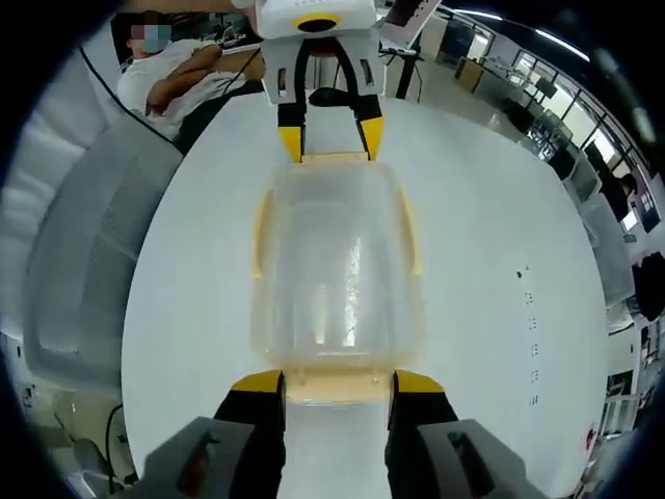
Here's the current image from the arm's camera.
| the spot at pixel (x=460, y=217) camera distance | 29.1 cm |
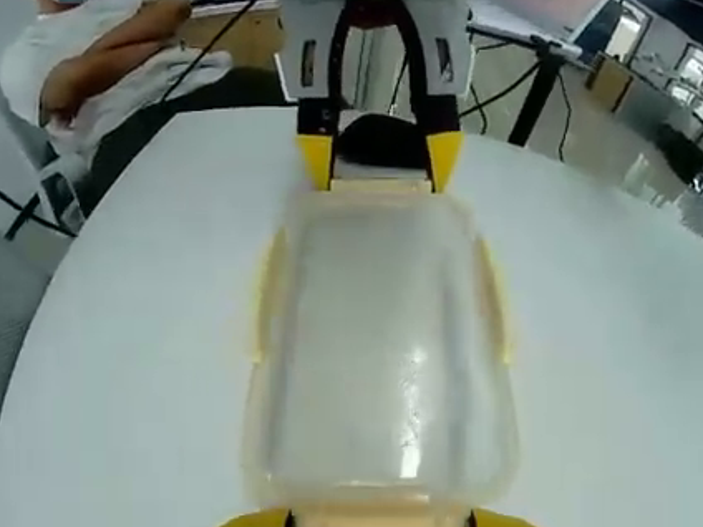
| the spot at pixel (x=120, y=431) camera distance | 15.6 cm |
